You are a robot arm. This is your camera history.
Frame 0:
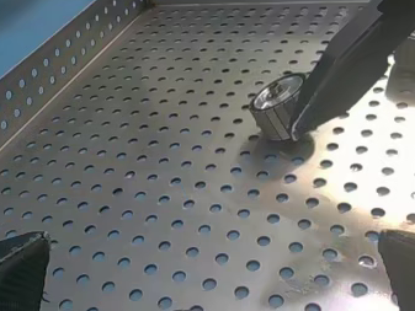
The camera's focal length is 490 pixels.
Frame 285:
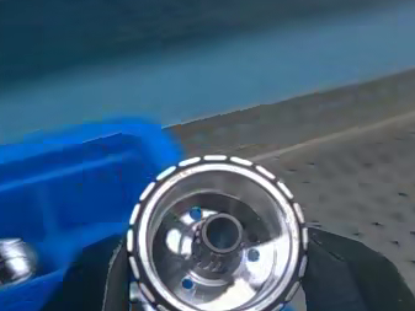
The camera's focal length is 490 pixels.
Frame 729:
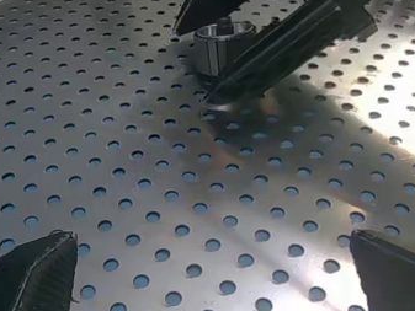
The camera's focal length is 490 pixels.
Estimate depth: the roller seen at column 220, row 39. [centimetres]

28.1

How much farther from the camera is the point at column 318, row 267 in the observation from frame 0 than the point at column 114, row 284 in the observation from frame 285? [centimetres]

13.1

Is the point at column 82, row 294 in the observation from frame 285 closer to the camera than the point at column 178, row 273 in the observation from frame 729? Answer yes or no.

yes

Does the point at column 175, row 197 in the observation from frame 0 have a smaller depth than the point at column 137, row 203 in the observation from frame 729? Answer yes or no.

no

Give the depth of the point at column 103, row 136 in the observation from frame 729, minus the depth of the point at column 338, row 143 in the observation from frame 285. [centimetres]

-8.6

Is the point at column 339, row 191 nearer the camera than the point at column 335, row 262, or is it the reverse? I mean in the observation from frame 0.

point at column 335, row 262

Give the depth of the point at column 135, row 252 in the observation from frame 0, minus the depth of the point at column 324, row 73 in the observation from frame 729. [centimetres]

-6.9

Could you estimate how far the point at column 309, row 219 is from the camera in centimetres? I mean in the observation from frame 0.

23.3

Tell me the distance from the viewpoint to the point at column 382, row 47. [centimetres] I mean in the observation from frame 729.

33.0

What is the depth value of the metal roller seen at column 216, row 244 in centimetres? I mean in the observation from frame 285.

9.9

